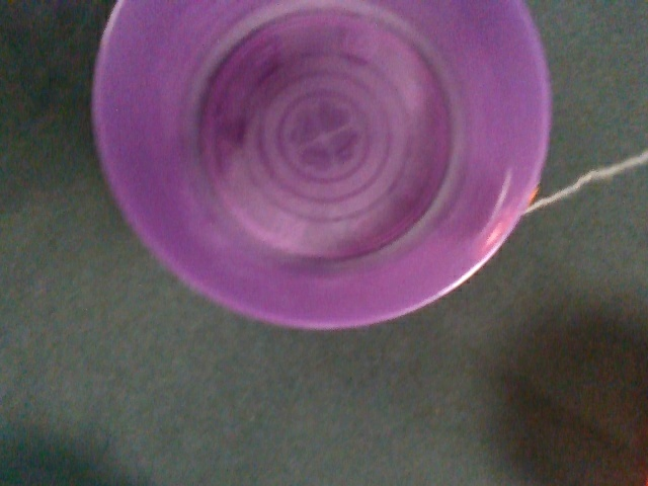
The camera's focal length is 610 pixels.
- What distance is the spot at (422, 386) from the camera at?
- about 0.209 metres
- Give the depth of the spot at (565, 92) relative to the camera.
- about 0.208 metres
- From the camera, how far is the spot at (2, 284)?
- about 0.212 metres
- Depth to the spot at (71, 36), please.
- about 0.211 metres
